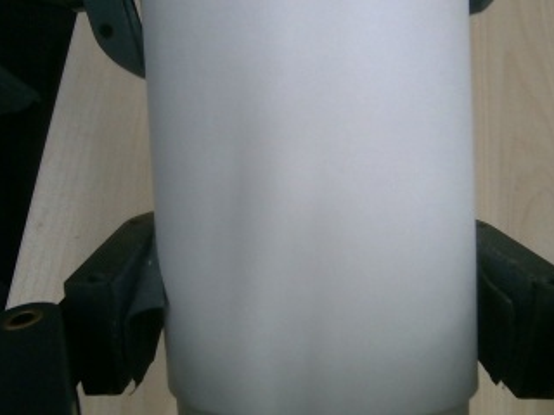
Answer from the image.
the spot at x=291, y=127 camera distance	2.4 inches.
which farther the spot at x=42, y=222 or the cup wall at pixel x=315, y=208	The spot at x=42, y=222.
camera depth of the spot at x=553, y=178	8.7 inches.
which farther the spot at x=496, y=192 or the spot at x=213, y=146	The spot at x=496, y=192.
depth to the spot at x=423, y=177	2.6 inches.
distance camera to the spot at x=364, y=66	2.4 inches.
